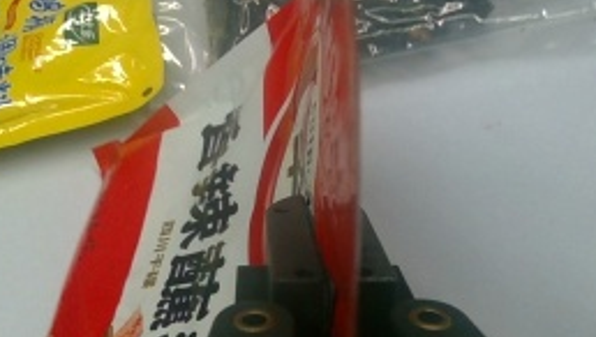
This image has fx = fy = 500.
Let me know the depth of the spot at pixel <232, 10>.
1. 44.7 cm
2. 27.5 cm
2.
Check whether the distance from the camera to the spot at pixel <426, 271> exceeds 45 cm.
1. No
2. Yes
1.
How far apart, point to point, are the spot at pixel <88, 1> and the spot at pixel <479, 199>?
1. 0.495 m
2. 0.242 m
2.
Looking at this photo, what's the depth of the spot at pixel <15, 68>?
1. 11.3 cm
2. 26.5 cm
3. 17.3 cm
2.
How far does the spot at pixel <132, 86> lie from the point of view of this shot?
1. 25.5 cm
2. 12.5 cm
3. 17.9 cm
1.
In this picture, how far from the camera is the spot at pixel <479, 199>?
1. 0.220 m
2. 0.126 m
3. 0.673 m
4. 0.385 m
1.
